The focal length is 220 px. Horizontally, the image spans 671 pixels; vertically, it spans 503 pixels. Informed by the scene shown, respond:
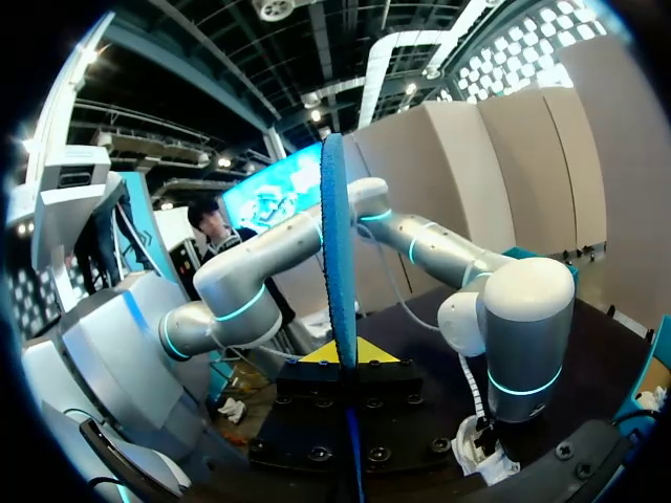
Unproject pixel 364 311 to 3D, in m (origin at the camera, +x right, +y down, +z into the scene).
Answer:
(0.160, 0.603, 2.422)

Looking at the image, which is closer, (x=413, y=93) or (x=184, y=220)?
(x=184, y=220)

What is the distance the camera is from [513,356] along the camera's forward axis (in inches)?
5.33

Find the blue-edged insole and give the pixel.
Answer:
(336, 242)

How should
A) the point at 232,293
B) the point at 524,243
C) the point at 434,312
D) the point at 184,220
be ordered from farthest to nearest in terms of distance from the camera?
the point at 184,220 → the point at 524,243 → the point at 434,312 → the point at 232,293

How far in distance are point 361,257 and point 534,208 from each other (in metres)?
1.92

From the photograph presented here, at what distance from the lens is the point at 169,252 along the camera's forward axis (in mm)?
2115

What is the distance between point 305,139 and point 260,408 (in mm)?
6819

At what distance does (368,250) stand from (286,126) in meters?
5.26

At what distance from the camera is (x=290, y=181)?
5.390 feet

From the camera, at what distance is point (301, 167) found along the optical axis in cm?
159.5

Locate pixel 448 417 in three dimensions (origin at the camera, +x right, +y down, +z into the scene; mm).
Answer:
(248, 404, 409)

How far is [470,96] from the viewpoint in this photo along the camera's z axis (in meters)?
3.89

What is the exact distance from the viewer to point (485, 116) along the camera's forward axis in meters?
1.55

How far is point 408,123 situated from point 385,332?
160.2cm

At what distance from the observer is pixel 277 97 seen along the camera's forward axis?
4559mm

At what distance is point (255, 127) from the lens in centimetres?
479.5

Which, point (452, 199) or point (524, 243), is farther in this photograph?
point (524, 243)
